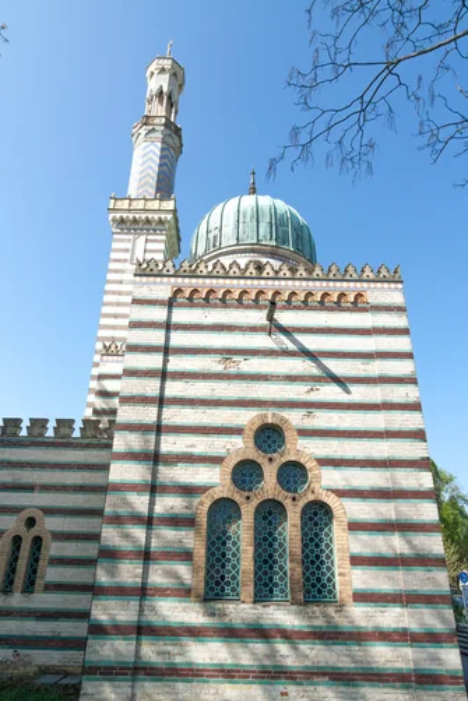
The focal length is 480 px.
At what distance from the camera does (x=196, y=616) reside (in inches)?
342

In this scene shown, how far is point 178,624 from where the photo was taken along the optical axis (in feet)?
28.3

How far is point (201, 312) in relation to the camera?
37.2 feet

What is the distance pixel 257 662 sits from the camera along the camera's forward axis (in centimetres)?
848

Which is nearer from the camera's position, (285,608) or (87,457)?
(285,608)

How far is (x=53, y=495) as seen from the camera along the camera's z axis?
1271 cm

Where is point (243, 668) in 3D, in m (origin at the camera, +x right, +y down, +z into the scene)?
(0.17, 5.66, 8.42)

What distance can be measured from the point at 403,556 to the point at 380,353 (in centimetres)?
423

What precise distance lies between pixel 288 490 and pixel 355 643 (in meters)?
2.91

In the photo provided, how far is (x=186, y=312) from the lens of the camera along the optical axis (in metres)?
11.3

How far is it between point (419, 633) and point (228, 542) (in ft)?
12.5

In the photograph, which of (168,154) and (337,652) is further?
(168,154)

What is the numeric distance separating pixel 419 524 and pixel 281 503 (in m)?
2.69

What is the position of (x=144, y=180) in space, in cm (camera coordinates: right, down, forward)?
(-406, -769, 2190)

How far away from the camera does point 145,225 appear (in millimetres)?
20474

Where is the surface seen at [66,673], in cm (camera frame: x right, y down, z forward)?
(-397, 766, 1112)

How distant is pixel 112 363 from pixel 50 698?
9.94 meters

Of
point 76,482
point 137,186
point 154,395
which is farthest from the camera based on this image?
point 137,186

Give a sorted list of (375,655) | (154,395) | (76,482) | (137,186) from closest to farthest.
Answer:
(375,655) < (154,395) < (76,482) < (137,186)

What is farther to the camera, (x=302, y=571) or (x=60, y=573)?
(x=60, y=573)

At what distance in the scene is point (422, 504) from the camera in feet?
31.2

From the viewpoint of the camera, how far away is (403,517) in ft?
30.9

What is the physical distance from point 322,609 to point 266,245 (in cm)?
1184
